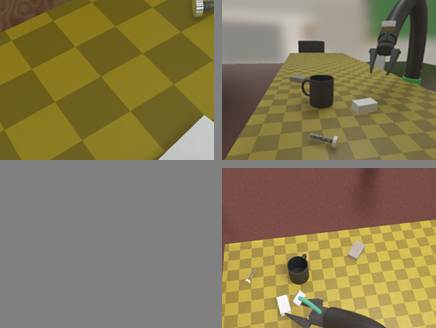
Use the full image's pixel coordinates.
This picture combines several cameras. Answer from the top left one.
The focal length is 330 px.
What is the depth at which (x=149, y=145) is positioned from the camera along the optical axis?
0.281 meters

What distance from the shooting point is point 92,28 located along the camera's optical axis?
38.1 centimetres

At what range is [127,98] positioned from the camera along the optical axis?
0.315 m

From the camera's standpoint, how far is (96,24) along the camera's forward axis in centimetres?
38.5

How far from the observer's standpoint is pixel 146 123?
29.5 cm

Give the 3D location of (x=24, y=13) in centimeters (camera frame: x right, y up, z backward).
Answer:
(-14.2, 11.6, -59.8)

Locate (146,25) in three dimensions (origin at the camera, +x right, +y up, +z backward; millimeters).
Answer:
(45, 62, -375)

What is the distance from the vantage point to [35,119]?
312 mm

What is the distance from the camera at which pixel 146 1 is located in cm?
40.1

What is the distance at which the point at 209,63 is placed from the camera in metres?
0.331

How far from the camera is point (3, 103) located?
32.8cm
